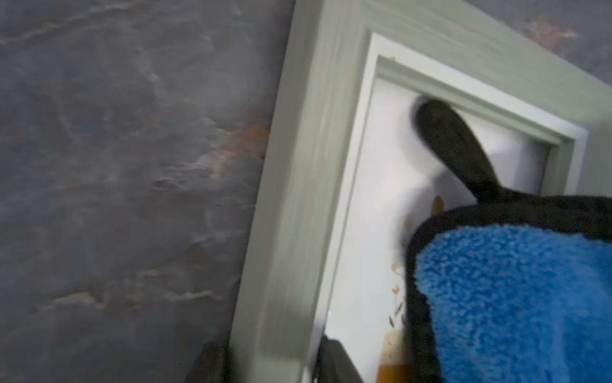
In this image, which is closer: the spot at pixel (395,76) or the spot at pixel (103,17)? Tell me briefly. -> The spot at pixel (103,17) is closest.
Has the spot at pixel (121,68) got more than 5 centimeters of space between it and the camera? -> yes
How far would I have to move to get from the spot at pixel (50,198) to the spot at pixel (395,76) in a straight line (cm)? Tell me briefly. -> That's roughly 10.6 centimeters.
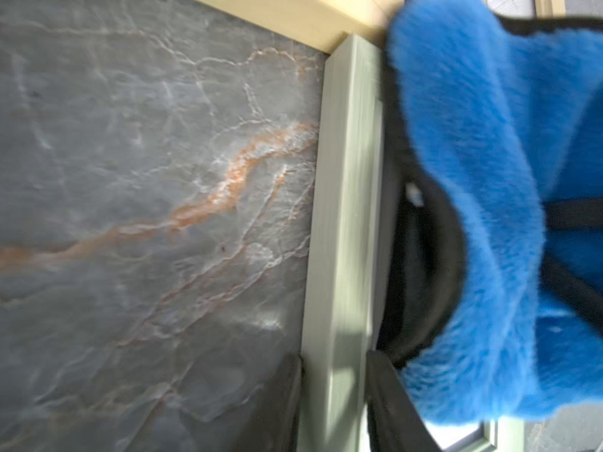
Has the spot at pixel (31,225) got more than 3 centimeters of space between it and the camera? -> yes
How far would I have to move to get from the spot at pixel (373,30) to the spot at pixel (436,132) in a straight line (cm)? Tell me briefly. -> That's roughly 4.0 centimeters.
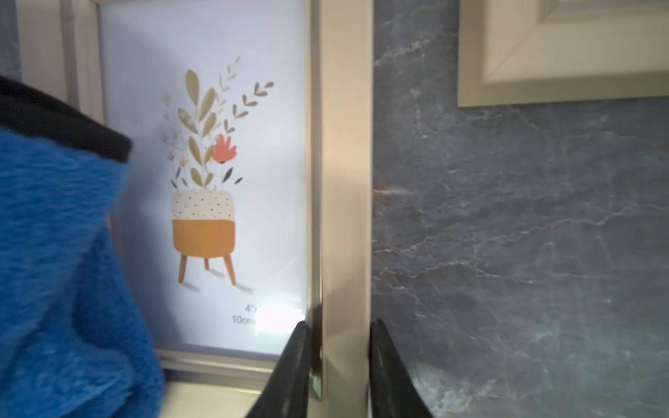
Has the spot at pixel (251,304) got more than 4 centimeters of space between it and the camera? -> yes
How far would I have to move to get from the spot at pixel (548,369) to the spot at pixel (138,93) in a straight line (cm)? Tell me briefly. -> That's roughly 21.0 centimeters.
